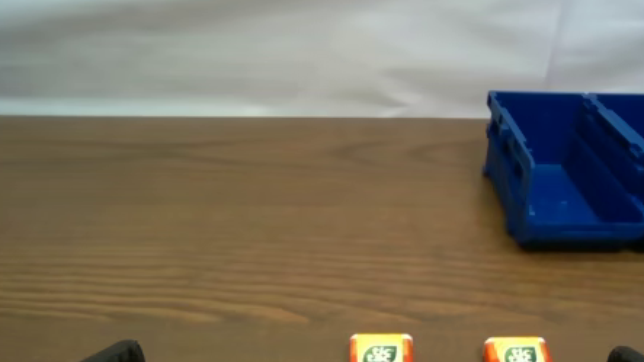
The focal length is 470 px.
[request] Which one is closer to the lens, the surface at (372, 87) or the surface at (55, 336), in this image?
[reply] The surface at (55, 336), I think.
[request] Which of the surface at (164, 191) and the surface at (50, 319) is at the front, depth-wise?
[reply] I'd say the surface at (50, 319).
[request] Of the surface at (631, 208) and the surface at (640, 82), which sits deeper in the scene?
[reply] The surface at (640, 82) is further away.
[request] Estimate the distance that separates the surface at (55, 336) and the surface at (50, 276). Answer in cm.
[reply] Straight line: 7.0 centimeters.
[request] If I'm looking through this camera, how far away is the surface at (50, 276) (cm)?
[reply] Around 38.3 centimeters.
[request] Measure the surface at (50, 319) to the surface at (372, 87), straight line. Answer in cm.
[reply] I'd say 41.8 centimeters.
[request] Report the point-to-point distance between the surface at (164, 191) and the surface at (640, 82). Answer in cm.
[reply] Straight line: 56.9 centimeters.
